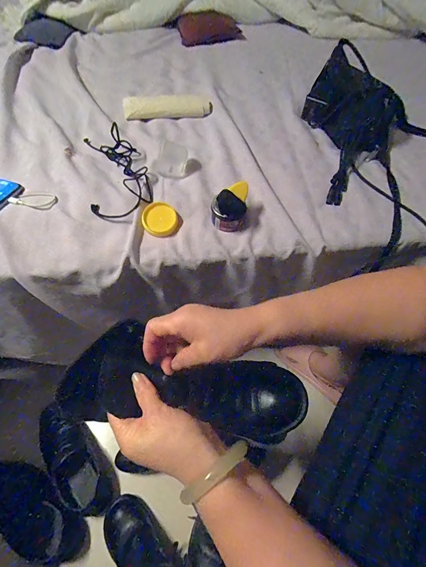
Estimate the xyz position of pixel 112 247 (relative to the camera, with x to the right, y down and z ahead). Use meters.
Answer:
(-0.157, -0.057, 0.459)

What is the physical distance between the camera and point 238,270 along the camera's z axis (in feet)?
1.59

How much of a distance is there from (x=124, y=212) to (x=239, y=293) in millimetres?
242

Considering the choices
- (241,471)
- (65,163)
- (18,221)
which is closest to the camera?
(241,471)

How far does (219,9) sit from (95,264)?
36.29 inches

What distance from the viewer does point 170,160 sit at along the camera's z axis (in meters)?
0.53

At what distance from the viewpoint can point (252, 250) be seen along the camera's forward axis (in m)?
0.47

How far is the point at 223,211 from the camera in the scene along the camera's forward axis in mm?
458

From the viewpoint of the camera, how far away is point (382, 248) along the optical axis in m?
0.47

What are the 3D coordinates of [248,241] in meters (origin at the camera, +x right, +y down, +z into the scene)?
(0.058, -0.067, 0.472)

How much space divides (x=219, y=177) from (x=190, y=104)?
0.23 meters

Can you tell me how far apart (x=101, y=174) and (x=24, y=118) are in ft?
0.83

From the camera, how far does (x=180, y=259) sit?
0.47 meters

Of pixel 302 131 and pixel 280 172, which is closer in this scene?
pixel 280 172

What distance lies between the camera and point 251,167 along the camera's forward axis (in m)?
0.53

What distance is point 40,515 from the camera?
0.62 m

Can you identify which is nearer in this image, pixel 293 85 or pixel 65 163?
pixel 65 163

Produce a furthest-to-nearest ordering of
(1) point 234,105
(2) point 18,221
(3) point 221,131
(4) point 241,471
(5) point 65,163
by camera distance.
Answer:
(1) point 234,105, (3) point 221,131, (5) point 65,163, (2) point 18,221, (4) point 241,471

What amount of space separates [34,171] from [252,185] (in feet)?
1.26

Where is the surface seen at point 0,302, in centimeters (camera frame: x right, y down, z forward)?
(-35.5, 3.1, 48.7)

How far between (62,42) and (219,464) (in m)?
1.07

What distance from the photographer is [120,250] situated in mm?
458
